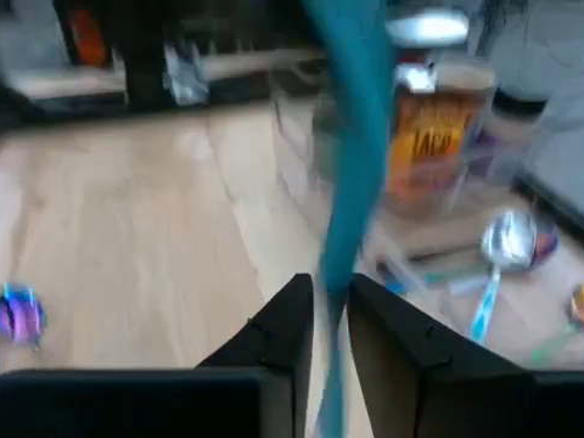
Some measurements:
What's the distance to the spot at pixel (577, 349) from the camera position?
roughly 0.278 meters
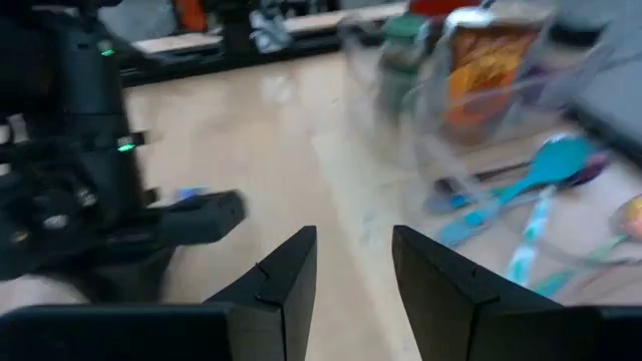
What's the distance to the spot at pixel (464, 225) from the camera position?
roughly 0.289 meters
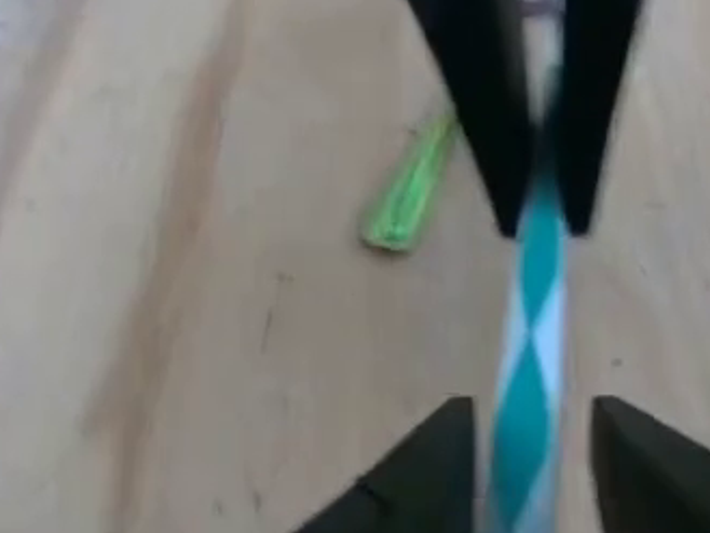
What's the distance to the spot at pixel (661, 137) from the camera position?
roughly 0.181 meters
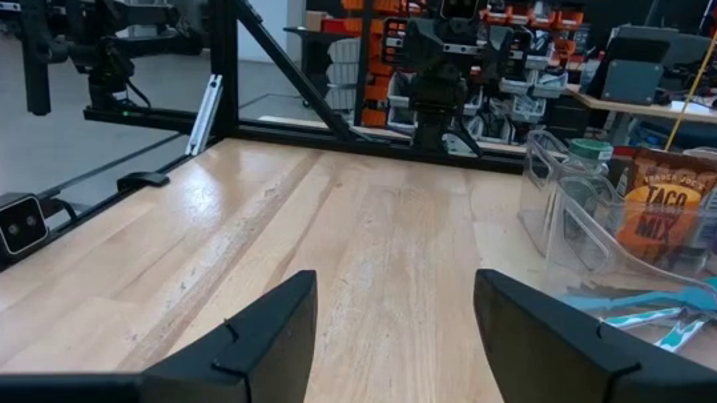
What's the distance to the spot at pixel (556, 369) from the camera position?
roughly 0.070 meters
